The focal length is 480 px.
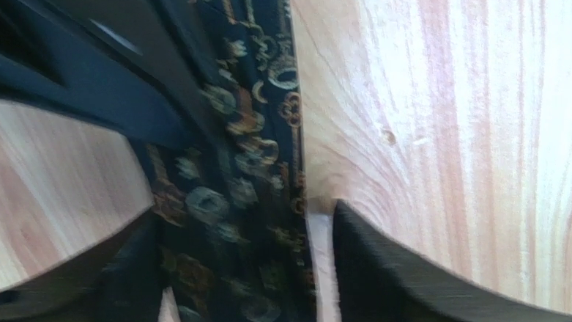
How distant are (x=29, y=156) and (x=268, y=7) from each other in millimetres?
86

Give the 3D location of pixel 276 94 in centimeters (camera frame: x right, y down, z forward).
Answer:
(-0.3, -1.8, 13.2)

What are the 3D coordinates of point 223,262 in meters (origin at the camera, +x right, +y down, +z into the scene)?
(-0.018, 0.029, 0.136)

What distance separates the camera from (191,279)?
13.7cm

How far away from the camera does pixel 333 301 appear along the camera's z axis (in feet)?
0.562

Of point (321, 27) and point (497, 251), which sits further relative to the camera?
point (497, 251)

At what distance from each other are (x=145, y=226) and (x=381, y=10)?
0.086 m

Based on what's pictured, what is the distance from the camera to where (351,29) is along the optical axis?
13.5 centimetres

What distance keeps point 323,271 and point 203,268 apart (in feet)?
0.158

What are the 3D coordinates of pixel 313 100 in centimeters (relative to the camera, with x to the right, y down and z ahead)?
(0.8, -1.8, 14.2)

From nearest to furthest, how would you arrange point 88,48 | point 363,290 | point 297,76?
point 88,48 < point 363,290 < point 297,76

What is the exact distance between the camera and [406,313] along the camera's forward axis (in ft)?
0.256

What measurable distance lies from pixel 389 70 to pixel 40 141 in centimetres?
10.7

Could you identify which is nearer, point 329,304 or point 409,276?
point 409,276

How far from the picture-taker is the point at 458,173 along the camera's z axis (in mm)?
155

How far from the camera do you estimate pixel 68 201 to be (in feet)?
0.485

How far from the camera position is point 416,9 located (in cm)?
13.4

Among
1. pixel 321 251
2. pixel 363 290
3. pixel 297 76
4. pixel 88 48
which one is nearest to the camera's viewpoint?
pixel 88 48

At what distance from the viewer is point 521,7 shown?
13.6 cm

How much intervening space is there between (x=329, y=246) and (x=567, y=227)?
8.1 centimetres

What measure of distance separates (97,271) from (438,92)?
4.20 inches

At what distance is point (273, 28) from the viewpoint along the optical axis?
0.418ft

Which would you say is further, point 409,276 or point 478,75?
point 478,75
